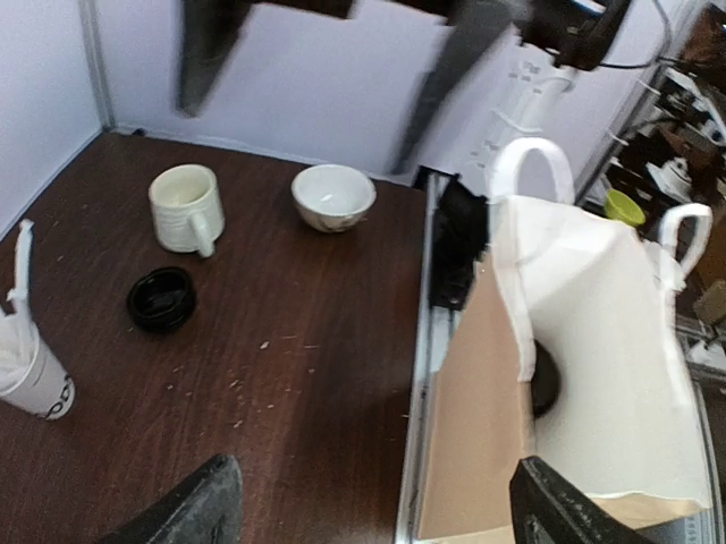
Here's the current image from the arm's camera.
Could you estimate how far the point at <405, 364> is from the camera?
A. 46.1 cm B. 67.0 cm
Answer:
A
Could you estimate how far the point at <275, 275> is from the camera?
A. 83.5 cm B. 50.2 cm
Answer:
B
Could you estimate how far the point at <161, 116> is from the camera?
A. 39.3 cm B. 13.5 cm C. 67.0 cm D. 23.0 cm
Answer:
C
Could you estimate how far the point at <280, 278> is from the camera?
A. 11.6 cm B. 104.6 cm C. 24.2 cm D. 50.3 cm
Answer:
D
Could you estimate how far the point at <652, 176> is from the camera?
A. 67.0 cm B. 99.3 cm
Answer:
B
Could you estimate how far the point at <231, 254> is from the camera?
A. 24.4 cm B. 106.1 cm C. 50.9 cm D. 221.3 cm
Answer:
C
